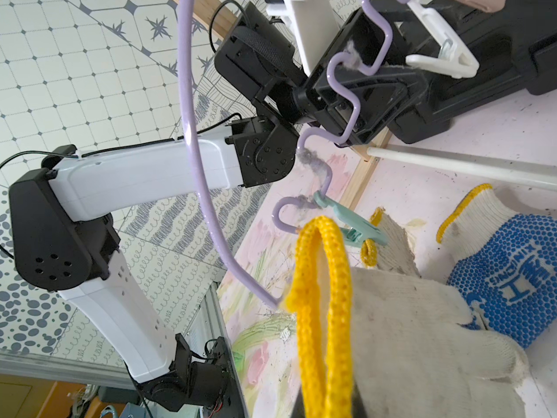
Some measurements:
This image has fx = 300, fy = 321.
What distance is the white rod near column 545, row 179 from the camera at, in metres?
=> Somewhere near 0.234 m.
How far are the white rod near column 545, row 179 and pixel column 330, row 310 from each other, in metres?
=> Best guess: 0.285 m.
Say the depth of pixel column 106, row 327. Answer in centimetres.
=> It's roughly 42.8 cm from the lens.
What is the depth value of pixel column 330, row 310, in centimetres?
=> 7.2 cm or so.
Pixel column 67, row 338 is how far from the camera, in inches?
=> Somewhere near 30.5 in.
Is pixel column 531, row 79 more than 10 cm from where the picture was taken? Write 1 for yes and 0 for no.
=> 1
